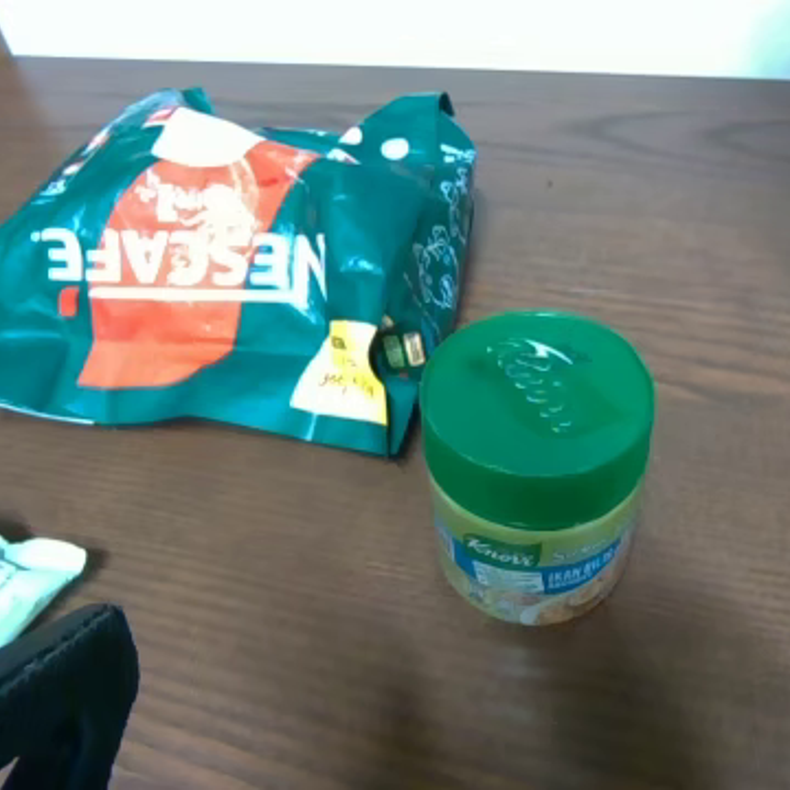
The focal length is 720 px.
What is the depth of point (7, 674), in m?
0.072
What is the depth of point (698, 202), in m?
0.420
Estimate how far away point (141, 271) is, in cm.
29.1
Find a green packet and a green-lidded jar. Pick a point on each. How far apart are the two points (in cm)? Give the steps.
Green packet: pixel (213, 281), depth ≈ 29.1 cm
Green-lidded jar: pixel (536, 385), depth ≈ 19.9 cm
Difference across the image ≈ 13.1 cm
Depth difference = 29.1 - 19.9 = 9.2 cm
Straight-line distance = √(difference across the image² + depth difference²) = √(13.1² + 9.2²) = 16.0 cm
